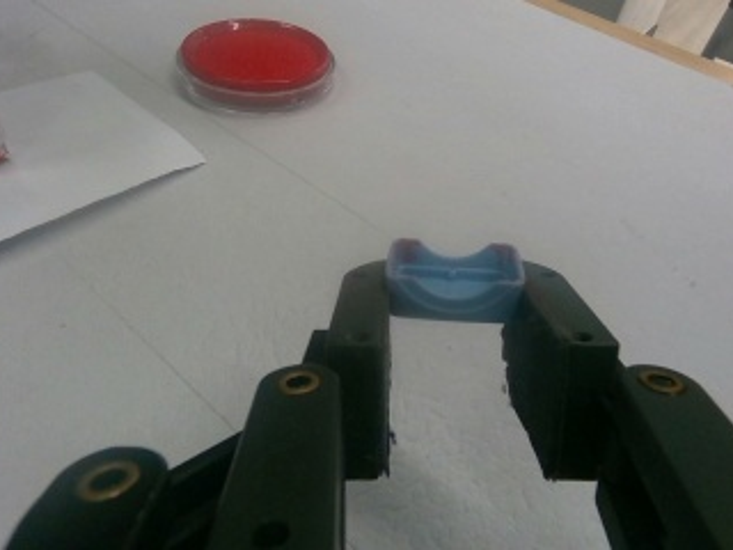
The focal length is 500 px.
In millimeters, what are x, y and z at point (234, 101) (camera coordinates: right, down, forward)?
(-63, -83, 245)

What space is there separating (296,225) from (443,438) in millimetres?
100

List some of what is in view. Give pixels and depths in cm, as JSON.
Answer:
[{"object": "curved blue cap", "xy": [452, 280], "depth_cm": 8.0}]

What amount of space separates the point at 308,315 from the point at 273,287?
0.02m

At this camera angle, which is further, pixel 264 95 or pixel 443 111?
pixel 443 111

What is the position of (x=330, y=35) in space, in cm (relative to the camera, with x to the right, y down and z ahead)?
(-2.2, -15.2, 31.6)

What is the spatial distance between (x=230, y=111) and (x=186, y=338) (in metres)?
0.13

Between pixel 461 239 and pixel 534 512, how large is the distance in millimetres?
105

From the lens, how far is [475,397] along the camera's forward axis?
15.3cm

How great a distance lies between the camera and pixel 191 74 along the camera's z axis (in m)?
0.25

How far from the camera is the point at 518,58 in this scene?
320 mm

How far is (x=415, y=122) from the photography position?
10.11 inches

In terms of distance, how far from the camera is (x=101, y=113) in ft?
0.78

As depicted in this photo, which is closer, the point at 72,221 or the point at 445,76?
the point at 72,221

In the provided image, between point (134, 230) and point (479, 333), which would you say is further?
point (134, 230)

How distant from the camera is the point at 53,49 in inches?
10.82

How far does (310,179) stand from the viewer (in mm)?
218

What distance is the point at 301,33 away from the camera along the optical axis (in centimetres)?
27.9
